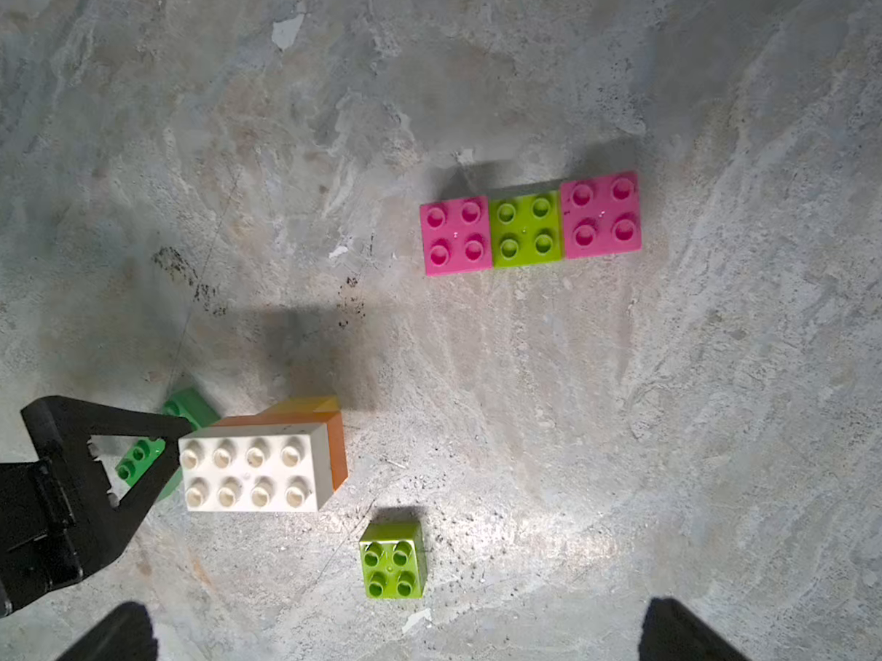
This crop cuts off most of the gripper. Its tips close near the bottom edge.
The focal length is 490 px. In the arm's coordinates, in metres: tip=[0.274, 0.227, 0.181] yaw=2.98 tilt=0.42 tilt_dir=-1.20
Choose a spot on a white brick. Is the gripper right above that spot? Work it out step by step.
White brick: at (258, 475)
Going straight down, the gripper lands at: (466, 414)
Error right in the picture ≈ -0.082 m
Error up in the picture ≈ -0.012 m
Picture right, in the arm's axes = (cos(yaw), sin(yaw)) = (cos(2.98), sin(2.98)) = (-0.987, 0.161)
Picture up, in the arm's axes = (-sin(yaw), cos(yaw)) = (-0.161, -0.987)
Move = error right * picture right + error up * picture up = -0.082 * (-0.987, 0.161) + (-0.012) * (-0.161, -0.987) = (0.083, -0.001) m
Target = tip + move = (0.274, 0.227) + (0.083, -0.001) = (0.357, 0.226) m
Length of the move = sqrt(0.083^2 + (-0.001)^2) = 0.083 m
Lined up (within 0.02 m)? 0.083 >= 0.02, so no
